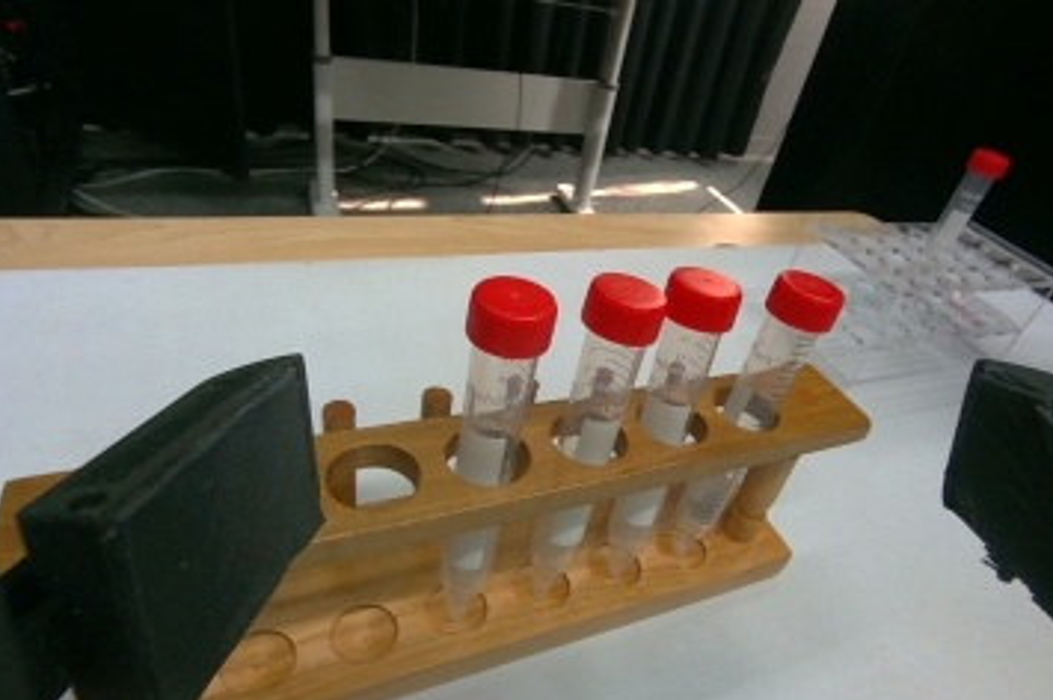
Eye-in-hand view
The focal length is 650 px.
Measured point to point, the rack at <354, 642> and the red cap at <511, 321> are 12.2 cm apart.
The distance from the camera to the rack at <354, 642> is 19.8 cm.
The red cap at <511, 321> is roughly 2.0 cm across.
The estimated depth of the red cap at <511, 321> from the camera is 14.4 cm.
